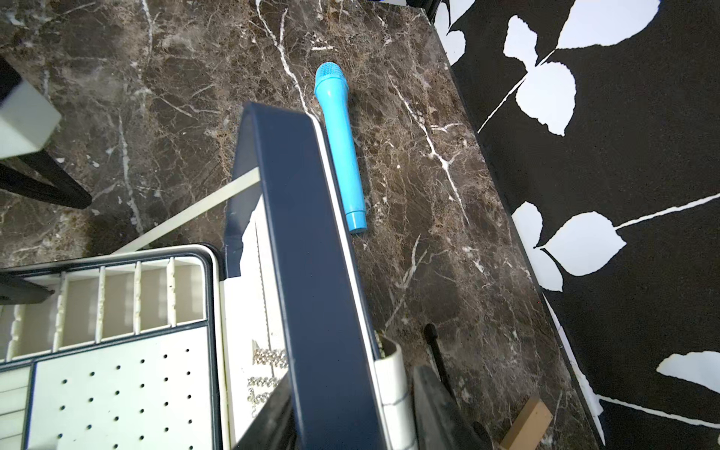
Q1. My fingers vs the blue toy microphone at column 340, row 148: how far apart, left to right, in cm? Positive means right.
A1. -2.4

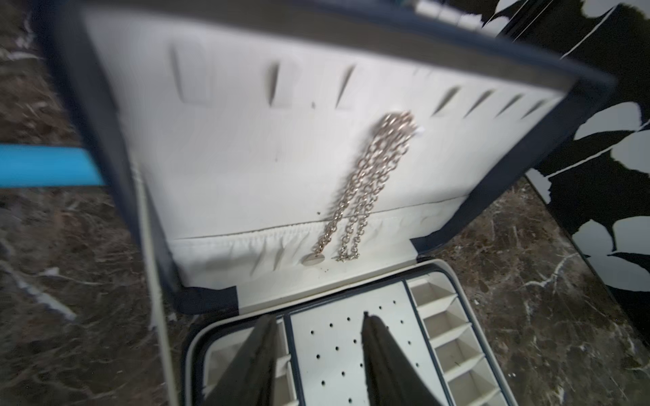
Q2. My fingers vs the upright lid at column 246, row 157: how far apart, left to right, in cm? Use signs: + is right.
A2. -3.1

